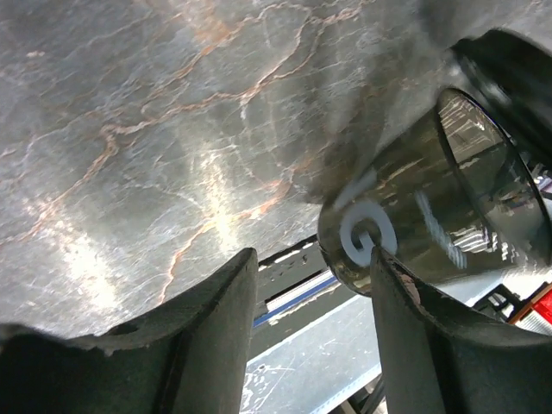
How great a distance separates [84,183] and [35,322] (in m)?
0.073

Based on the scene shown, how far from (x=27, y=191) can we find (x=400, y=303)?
11.8cm

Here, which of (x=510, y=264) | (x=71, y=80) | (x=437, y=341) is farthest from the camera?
(x=510, y=264)

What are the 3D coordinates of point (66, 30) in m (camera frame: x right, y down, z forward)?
(-0.054, -0.046, 0.102)

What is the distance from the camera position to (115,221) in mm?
151

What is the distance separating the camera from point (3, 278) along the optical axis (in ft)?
0.468

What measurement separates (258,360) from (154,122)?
0.794 ft

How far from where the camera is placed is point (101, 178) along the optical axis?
136 millimetres

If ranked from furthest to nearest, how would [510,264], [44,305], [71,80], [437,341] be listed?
[44,305]
[510,264]
[71,80]
[437,341]

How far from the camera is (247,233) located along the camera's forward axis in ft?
0.654

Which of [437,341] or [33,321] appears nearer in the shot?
[437,341]

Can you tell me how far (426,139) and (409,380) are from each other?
0.095m

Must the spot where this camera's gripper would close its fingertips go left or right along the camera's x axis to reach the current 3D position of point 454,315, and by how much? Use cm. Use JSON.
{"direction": "right", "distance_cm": 2.4}

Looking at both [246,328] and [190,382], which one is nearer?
[190,382]

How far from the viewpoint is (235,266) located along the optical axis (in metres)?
0.122

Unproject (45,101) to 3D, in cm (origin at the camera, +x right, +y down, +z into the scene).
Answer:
(-6.4, -2.9, 11.1)

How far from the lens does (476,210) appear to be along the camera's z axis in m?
0.128

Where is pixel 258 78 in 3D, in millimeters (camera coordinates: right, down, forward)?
(-6, -48, 140)

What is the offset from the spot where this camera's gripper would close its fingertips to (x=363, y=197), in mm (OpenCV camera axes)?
(24, -23, 15)

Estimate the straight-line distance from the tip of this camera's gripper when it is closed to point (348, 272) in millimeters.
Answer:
44

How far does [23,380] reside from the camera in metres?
0.038

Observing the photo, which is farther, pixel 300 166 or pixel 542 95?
pixel 300 166

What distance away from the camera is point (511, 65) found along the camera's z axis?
11.8 cm

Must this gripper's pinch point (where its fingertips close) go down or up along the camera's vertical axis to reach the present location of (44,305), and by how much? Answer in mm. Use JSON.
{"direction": "down", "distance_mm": 21}

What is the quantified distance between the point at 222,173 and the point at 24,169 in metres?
0.068

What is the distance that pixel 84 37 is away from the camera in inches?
4.15

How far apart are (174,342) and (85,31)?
0.087 metres
